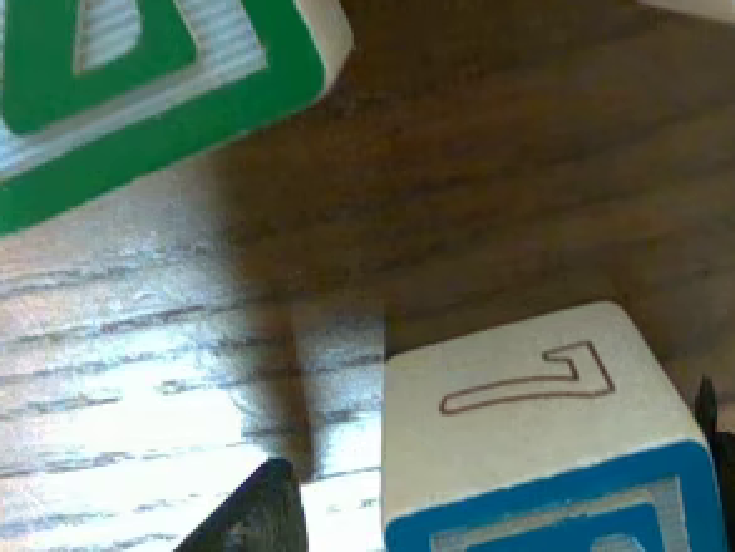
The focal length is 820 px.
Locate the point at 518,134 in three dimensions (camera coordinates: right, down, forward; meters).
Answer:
(0.017, -0.016, 0.090)

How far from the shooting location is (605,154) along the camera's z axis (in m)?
0.090

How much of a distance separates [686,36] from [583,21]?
0.012 meters

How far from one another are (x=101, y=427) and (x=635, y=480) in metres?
0.064

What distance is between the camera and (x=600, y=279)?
0.096 meters

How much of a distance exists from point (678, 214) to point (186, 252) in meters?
0.057

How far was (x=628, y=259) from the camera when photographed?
9.5 cm

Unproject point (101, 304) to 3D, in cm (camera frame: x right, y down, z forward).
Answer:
(-3.0, 0.3, 9.9)

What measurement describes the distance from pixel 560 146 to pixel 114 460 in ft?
0.217

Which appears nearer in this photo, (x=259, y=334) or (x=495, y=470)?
(x=495, y=470)

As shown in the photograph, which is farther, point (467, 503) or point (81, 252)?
point (81, 252)

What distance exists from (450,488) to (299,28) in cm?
4.4

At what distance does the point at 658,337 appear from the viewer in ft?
0.323

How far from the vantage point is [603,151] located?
9.0cm

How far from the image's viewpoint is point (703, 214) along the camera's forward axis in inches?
3.64

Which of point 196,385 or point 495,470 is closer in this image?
point 495,470

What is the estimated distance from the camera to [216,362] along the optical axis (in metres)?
0.101

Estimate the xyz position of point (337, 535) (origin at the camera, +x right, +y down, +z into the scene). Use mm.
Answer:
(-3, 34, 110)

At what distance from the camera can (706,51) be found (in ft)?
0.280

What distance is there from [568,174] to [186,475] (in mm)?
60

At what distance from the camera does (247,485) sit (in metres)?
0.088
